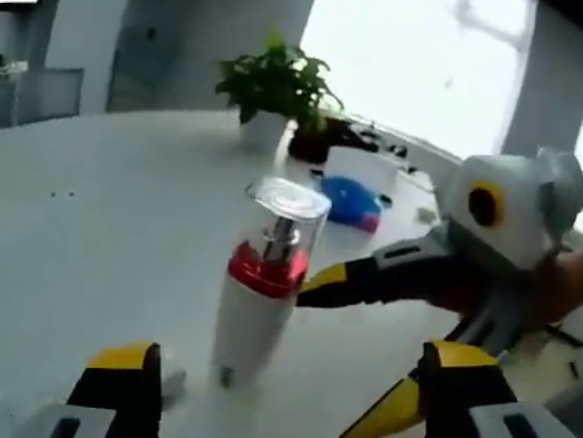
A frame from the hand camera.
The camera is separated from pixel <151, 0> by 2180 mm.
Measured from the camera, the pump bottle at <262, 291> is 143 mm away.
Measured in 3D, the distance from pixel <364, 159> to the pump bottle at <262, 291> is 461 mm.
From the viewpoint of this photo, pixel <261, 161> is 770 mm away.
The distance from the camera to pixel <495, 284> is 139 mm.
